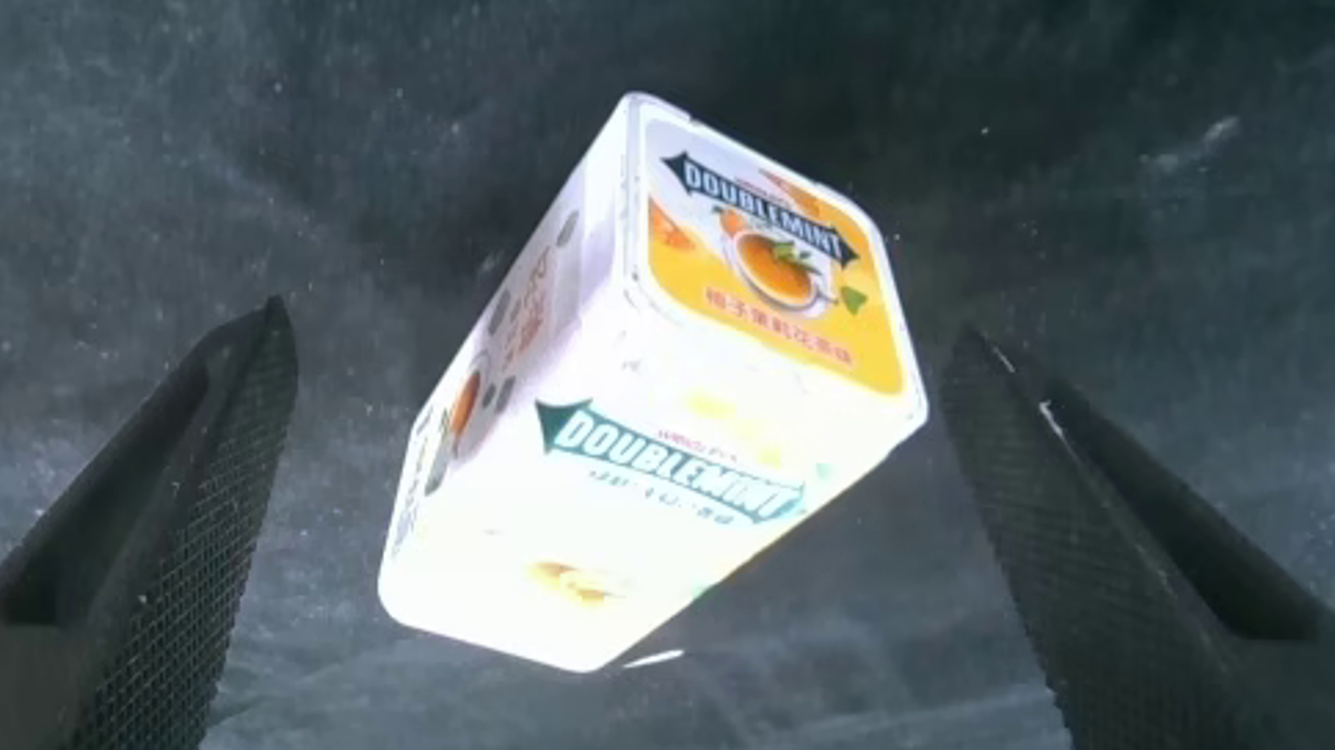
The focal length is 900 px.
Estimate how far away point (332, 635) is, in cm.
23.2
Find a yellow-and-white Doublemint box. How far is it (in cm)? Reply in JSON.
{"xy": [679, 390], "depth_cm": 9.2}
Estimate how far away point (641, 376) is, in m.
0.091
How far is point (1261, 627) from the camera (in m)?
0.079
